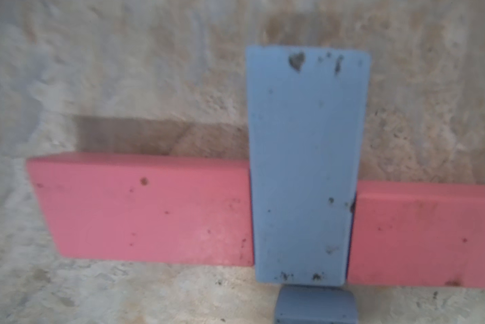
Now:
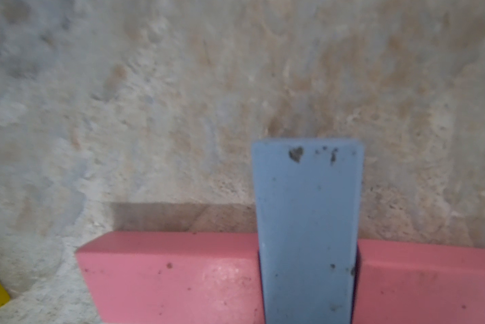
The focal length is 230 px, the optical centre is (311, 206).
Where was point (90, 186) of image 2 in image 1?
[48, 92]
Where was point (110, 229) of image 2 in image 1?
[72, 149]
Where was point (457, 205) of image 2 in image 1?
[463, 137]
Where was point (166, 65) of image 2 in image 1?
out of view
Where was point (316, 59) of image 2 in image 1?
out of view
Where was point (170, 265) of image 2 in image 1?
[144, 181]
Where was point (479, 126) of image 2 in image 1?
out of view
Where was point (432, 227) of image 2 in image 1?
[436, 162]
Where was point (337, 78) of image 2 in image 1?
out of view
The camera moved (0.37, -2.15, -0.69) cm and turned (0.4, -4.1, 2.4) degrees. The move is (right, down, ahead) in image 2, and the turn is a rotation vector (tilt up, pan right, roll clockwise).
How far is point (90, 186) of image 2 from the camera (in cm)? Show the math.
Same point in image 1: (48, 92)
Lens distortion: small, but non-square pixels can throw off triangulation
Depth ≈ 8.1 cm
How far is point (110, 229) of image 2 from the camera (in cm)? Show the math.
Same point in image 1: (72, 149)
Lens distortion: small
Corrected for the turn = (72, 149) rotated by (-0.4, 4.1, -2.4) degrees = (102, 163)
Shift in y = 163 - 229 = -66 px
Pixels from centre = 163 - 206 = -43 px
Depth = (focal length · move down - pixels from centre · move ahead) / shift = (230 · (-2.15) - (-43) · (-0.69)) / (-66) = (-494.5 - 29.67) / (-66) = -524.17 / (-66) = 7.9 cm
